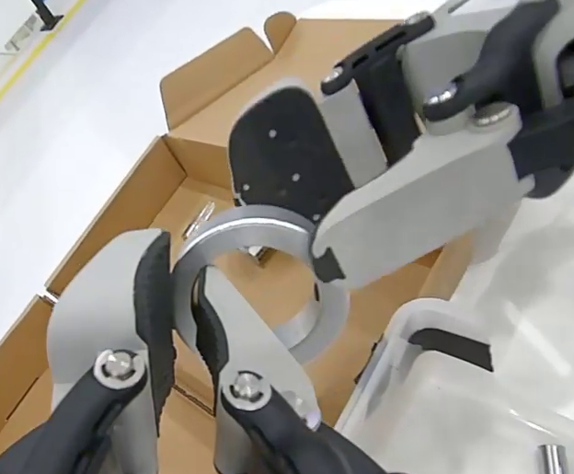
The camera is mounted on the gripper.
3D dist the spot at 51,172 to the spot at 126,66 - 0.65 meters
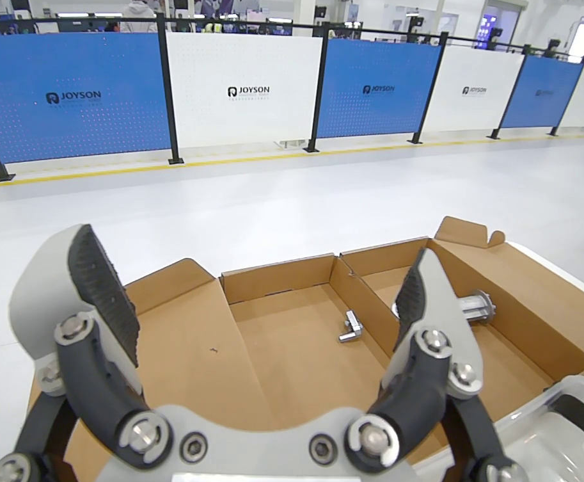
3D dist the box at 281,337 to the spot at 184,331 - 0.15 meters
